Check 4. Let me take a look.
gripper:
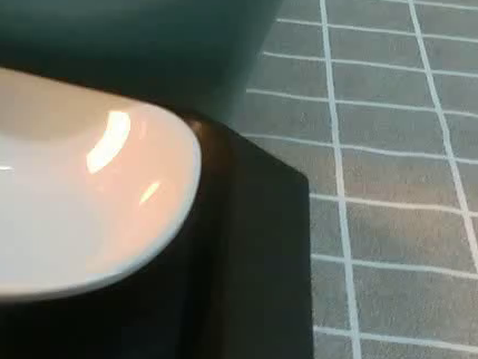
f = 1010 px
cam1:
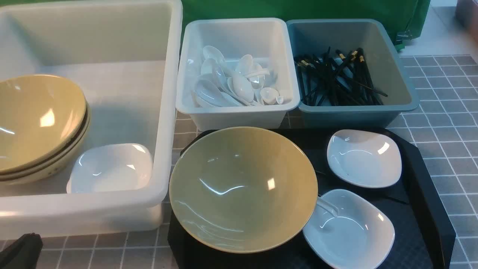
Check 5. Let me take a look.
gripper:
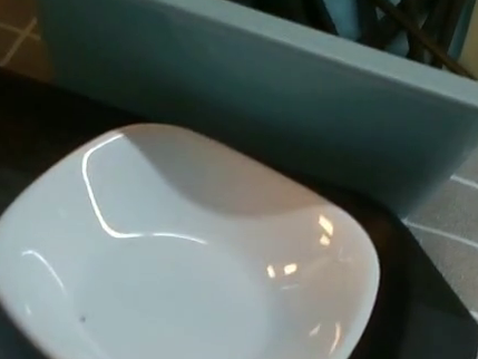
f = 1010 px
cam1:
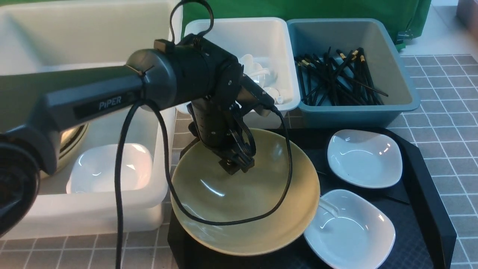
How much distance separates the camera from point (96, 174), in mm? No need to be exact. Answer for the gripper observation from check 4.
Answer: 370
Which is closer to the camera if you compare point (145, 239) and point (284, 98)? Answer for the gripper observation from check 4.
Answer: point (145, 239)
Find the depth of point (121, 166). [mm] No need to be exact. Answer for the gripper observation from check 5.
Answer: 391
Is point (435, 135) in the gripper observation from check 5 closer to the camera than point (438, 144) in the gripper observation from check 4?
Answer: Yes.
